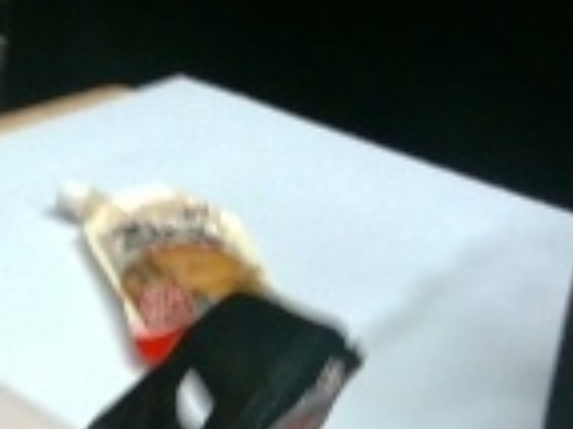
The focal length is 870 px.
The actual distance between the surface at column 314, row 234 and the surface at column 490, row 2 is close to 81 cm.
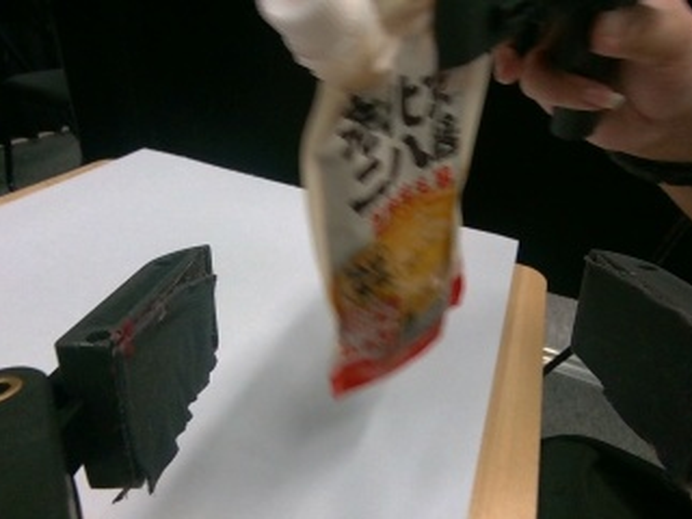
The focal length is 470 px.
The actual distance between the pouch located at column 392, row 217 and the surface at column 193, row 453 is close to 19 cm.
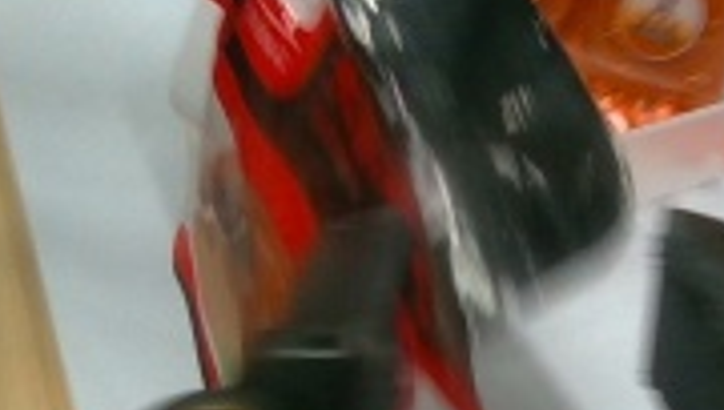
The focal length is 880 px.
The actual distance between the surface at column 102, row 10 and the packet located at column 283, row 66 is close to 37 cm.
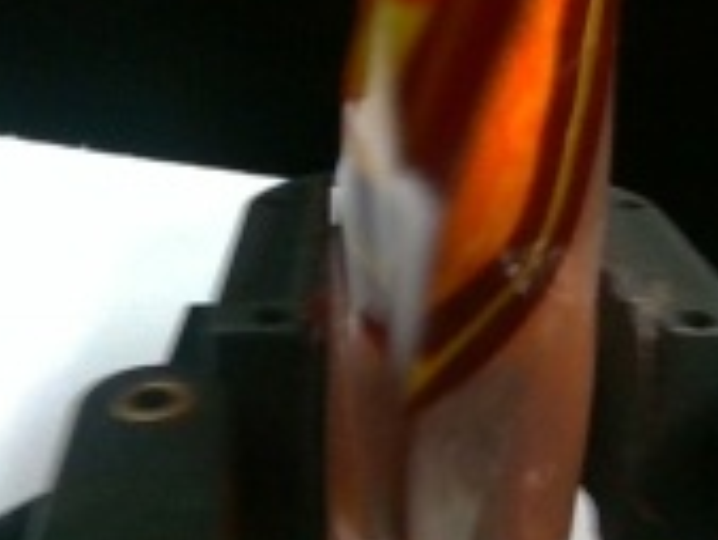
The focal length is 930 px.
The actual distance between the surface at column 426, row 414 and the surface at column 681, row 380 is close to 2 cm.
